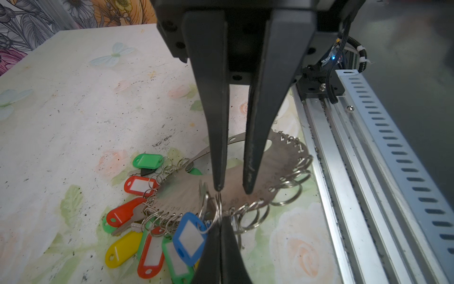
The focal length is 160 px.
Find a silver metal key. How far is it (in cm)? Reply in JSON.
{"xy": [139, 216], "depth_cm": 17.9}
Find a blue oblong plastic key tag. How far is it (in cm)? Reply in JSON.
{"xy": [189, 240], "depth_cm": 10.6}
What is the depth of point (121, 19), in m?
0.579
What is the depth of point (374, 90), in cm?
26.9
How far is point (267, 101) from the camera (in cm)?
7.0
